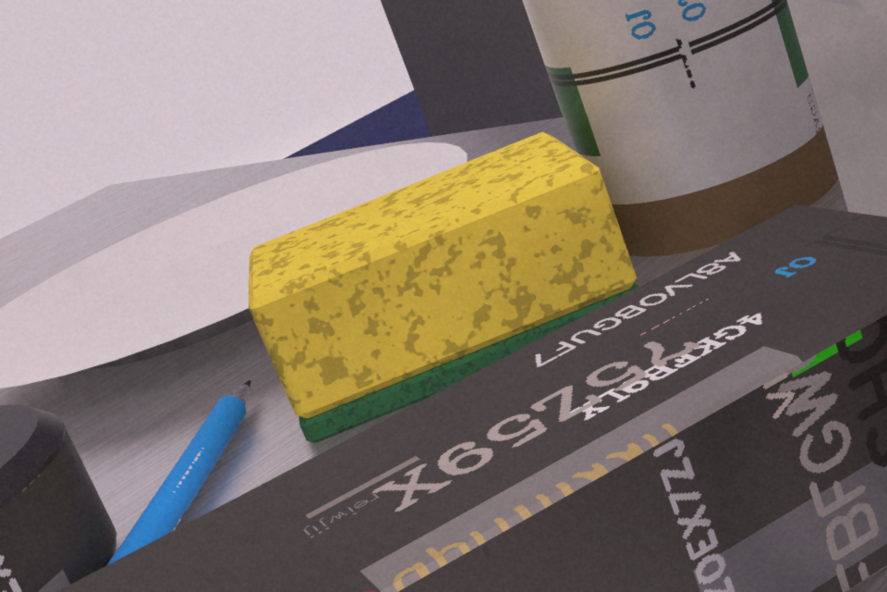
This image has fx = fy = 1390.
Q1. How far is the plate at (188,268) beyond the sponge at (435,281) as seen from the camera?
A1. 216 mm

Q2. Could you check if the spot at pixel (777,231) is closer to the camera than 600 mm?
A2. yes

Q3. Is the separation between the spot at pixel (562,134) and the camera under 900 mm?
A3. yes

